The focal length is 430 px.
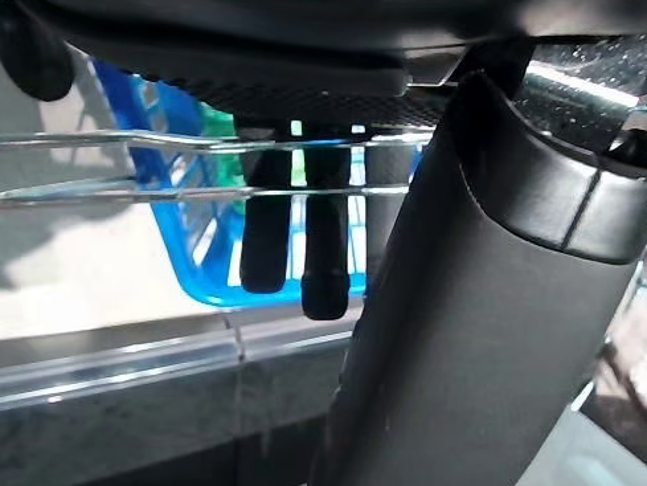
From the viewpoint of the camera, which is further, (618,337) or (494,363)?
(618,337)

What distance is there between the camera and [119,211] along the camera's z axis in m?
0.521

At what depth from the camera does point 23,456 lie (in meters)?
0.486

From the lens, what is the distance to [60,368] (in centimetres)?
50.5

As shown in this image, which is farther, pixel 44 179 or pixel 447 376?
pixel 44 179

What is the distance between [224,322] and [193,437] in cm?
14.2

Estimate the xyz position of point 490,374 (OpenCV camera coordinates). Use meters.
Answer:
(0.025, 0.020, 0.064)

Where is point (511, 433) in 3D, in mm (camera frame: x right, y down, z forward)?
(30, 31, 68)

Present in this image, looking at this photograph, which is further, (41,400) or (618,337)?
(618,337)

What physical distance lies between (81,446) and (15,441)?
0.060 m

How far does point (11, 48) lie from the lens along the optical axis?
44.3 cm

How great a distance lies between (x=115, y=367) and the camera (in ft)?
1.670

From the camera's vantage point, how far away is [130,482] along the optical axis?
1.803ft

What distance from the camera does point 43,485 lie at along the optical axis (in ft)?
1.662

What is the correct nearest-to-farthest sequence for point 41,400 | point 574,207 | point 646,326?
point 574,207 → point 41,400 → point 646,326

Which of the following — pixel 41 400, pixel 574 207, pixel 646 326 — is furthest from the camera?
pixel 646 326

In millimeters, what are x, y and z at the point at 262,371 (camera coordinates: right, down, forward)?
(-75, 160, 553)

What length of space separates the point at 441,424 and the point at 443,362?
11 mm

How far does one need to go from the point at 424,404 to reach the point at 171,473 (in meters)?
0.599

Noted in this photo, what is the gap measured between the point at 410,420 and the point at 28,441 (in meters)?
0.548

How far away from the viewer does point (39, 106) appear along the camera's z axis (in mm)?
465

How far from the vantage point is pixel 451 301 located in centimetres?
6.1

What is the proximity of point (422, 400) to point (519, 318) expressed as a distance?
0.78 inches
